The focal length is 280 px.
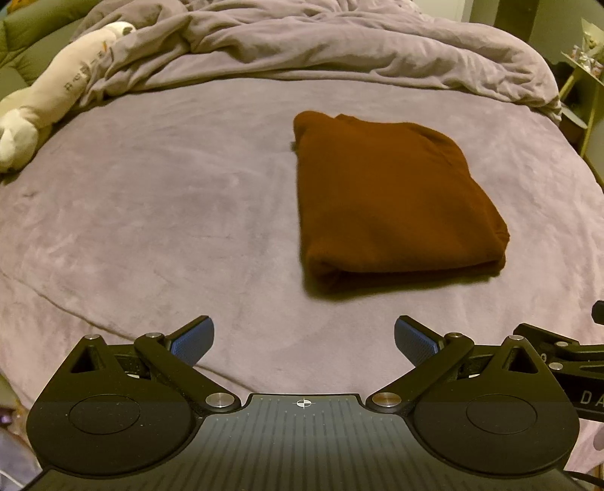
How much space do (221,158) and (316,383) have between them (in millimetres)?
315

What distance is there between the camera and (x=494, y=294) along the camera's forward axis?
0.244 meters

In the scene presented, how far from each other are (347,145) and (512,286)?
0.247 metres

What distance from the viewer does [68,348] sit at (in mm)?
222

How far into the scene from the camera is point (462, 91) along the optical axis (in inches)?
20.47

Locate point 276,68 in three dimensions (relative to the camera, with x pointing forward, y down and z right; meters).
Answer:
(0.525, -0.394, -0.056)

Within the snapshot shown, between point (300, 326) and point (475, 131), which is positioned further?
point (475, 131)

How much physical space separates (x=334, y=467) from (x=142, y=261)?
11.78 inches

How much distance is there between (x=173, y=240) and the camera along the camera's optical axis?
0.294m

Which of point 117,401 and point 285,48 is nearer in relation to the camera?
point 117,401

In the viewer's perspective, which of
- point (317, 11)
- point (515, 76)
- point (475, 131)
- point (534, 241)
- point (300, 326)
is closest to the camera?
point (300, 326)

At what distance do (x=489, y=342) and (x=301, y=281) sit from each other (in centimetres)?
19.5

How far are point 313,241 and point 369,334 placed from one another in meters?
0.094

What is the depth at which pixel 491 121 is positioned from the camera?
445mm

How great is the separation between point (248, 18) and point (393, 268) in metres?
0.757

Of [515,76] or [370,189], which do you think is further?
[515,76]

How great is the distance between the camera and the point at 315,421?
55 mm

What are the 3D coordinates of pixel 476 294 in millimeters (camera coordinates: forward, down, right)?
(246, 45, 177)

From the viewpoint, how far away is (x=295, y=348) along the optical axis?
22.6cm

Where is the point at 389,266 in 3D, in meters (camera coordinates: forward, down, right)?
(0.230, 0.015, 0.073)

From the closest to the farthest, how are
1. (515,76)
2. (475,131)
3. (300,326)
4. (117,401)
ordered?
1. (117,401)
2. (300,326)
3. (475,131)
4. (515,76)

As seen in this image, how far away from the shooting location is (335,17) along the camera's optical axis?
23.96 inches

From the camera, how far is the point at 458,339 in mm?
89
